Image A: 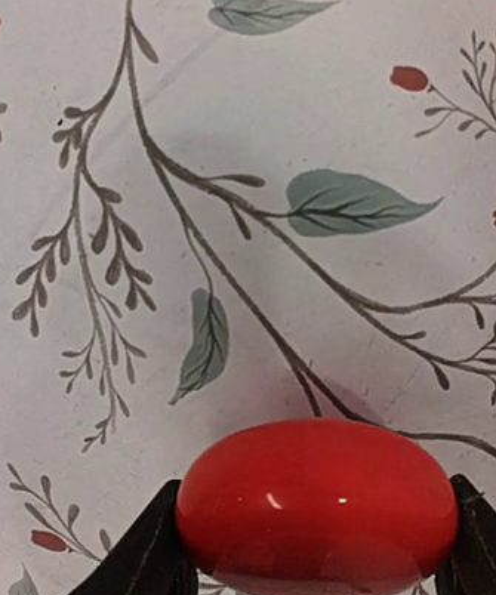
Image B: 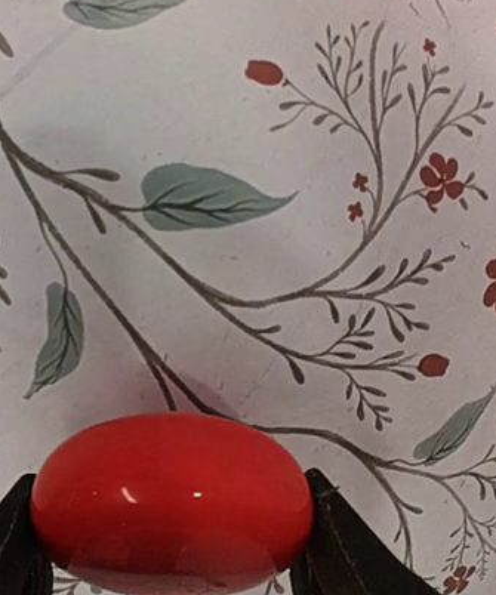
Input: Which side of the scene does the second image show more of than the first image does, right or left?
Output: right
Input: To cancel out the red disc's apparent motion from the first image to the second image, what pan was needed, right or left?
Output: left
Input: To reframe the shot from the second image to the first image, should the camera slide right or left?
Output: left
